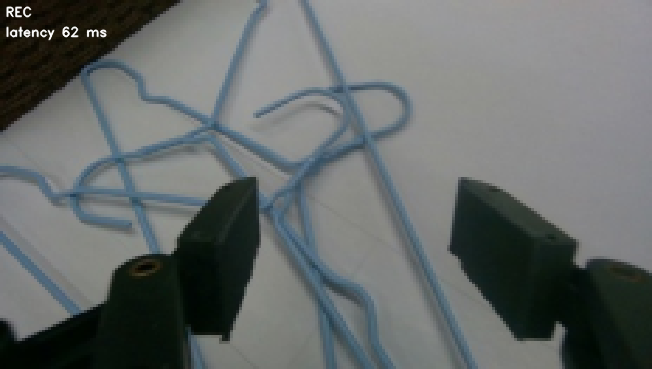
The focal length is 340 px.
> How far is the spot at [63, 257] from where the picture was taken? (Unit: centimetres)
20.5 centimetres or so.
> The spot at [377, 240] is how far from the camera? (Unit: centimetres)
About 19.4 centimetres from the camera.
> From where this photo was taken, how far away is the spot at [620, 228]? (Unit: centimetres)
It's about 18.5 centimetres away.
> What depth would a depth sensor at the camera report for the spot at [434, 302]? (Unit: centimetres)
17.5 centimetres.
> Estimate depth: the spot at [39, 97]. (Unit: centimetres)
It's 26.8 centimetres away.
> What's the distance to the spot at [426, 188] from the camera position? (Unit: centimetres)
Roughly 20.7 centimetres from the viewpoint.
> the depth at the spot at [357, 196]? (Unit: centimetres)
Roughly 20.8 centimetres from the viewpoint.
